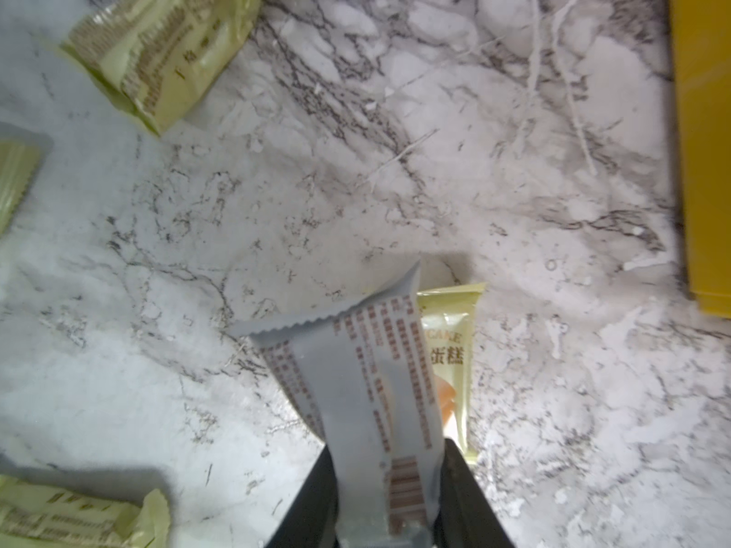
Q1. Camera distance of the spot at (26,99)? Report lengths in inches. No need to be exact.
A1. It's 5 inches away.

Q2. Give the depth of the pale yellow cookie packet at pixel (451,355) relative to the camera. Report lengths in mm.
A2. Close to 132 millimetres.

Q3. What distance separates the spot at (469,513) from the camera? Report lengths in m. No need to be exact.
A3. Around 0.06 metres.

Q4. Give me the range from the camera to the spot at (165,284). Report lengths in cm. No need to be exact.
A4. Roughly 14 centimetres from the viewpoint.

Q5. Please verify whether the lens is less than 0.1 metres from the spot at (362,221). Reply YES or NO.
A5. NO.

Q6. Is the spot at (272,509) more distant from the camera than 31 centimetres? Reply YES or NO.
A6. NO.

